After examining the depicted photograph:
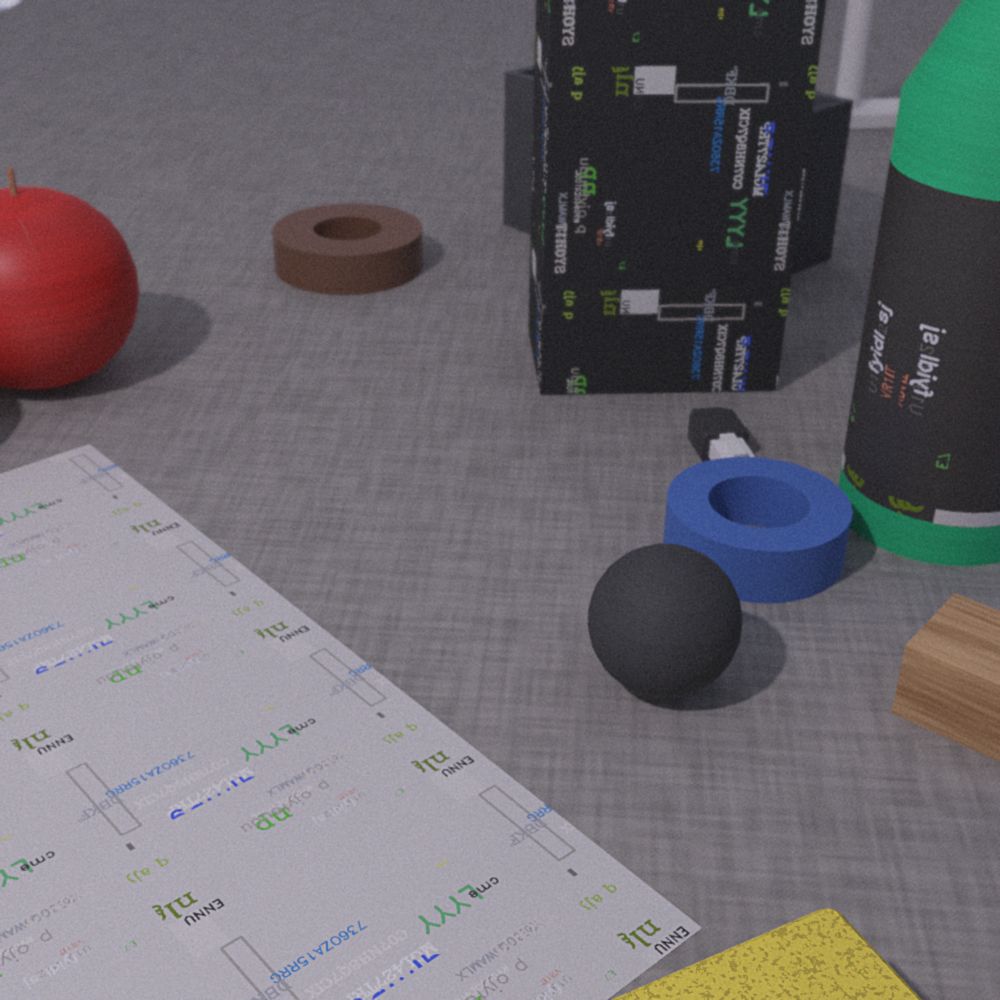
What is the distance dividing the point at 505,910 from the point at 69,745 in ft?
0.417

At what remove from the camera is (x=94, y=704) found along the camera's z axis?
1.241ft

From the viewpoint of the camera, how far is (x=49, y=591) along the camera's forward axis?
0.424 meters

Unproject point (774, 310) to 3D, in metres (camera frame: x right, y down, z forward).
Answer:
(0.105, -0.072, 0.528)

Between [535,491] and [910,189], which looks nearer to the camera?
[910,189]

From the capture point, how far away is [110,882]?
0.323m

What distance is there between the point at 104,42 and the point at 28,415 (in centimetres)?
61.0

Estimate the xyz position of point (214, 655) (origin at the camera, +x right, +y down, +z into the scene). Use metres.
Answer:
(-0.082, 0.045, 0.397)

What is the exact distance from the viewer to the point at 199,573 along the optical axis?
0.433 metres

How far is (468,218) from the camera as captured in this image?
2.344ft

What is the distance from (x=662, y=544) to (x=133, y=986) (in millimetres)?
173

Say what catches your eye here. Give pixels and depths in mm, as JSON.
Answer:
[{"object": "ball", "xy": [665, 620], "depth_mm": 358}]

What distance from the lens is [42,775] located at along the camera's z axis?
354 mm

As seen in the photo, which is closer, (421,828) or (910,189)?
(421,828)

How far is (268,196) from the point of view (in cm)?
74.0

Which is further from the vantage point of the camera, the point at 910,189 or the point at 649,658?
the point at 910,189

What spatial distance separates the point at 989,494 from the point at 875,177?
400mm

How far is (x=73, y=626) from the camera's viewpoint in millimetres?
409
